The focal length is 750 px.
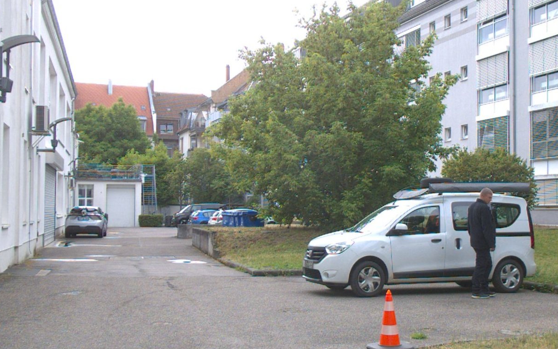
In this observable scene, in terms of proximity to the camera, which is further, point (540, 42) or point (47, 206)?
point (540, 42)

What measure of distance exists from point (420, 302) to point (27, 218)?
1392 cm

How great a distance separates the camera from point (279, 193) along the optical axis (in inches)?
987

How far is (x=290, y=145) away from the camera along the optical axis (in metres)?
24.1

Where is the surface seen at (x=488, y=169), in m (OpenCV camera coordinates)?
(8.57, -0.19, 30.30)

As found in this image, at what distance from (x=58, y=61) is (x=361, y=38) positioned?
54.0ft

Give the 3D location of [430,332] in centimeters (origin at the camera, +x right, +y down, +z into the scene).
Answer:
(179, 178, 874)

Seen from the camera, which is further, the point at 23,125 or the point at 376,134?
the point at 376,134

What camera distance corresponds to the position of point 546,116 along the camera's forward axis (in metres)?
34.0

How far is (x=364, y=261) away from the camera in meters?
13.0

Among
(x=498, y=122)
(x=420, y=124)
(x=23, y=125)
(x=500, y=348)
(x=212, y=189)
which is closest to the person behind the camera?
(x=500, y=348)

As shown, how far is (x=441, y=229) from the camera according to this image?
524 inches

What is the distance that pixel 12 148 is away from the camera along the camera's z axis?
60.8ft

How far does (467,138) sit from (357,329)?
107 ft

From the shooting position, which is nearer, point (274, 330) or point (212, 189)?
point (274, 330)

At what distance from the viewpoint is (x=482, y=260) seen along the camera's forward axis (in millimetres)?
12471

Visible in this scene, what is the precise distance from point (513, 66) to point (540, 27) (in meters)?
2.38

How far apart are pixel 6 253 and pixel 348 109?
1120 centimetres

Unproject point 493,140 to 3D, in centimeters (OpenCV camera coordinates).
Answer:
(1094, -164, 3775)

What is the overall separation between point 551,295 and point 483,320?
4290 mm

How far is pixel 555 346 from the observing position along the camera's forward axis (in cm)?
710

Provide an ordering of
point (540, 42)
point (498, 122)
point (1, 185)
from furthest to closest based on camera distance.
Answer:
point (498, 122), point (540, 42), point (1, 185)

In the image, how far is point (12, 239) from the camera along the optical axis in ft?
61.2
